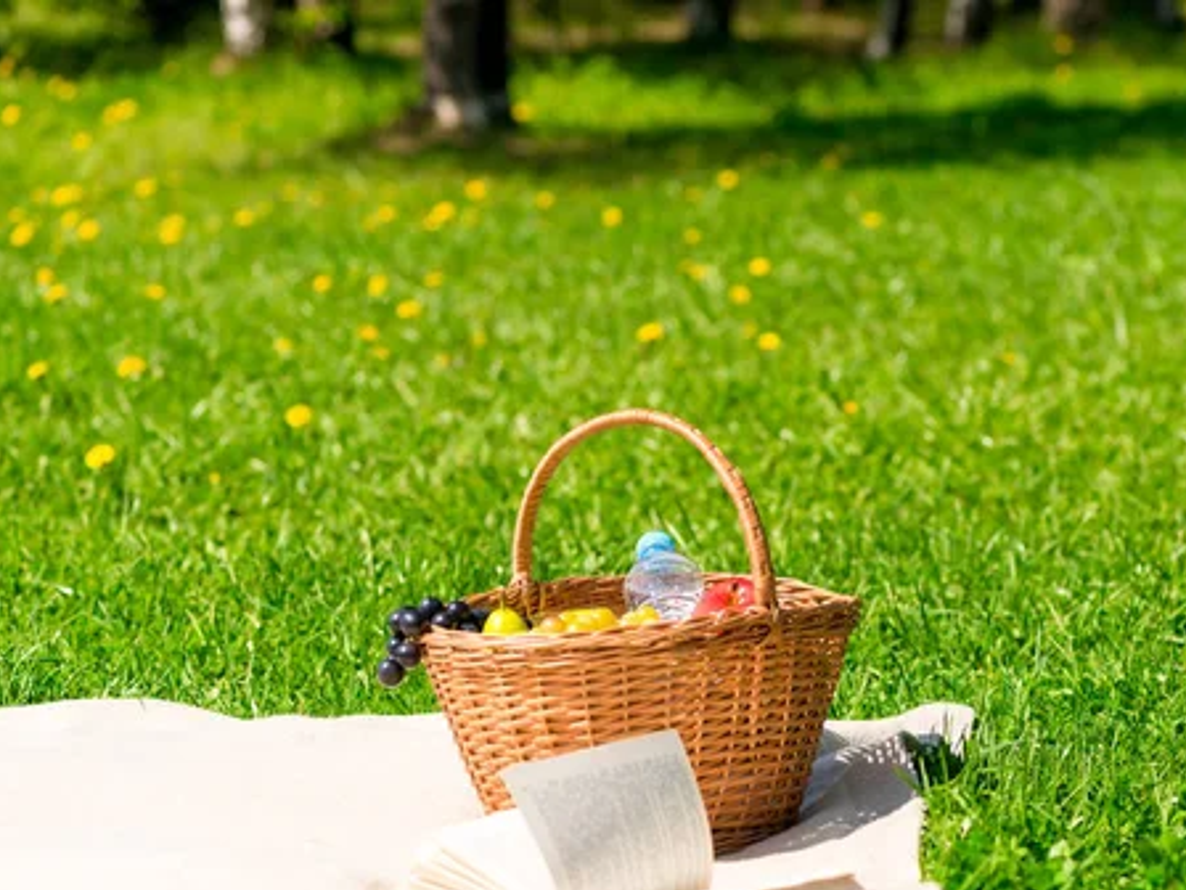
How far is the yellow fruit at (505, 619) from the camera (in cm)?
368.4
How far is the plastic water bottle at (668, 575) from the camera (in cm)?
390.2
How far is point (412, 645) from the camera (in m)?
3.688
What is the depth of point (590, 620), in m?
3.650
